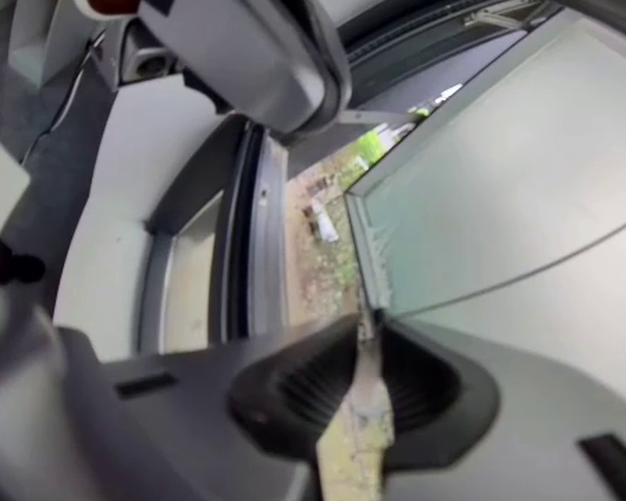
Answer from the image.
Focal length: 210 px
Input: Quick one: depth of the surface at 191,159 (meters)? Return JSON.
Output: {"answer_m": 0.527}
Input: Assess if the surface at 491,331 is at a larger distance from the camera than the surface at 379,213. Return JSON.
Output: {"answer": false}
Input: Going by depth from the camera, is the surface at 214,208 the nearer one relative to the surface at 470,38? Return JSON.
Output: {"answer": false}
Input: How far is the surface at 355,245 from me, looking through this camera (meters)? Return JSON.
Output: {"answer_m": 0.516}
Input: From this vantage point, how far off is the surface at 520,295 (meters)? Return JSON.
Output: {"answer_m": 0.223}
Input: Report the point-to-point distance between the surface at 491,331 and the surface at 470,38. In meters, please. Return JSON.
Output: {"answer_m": 0.549}
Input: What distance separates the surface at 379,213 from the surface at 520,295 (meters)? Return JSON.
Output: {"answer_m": 0.373}
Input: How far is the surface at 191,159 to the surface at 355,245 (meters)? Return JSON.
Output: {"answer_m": 0.500}
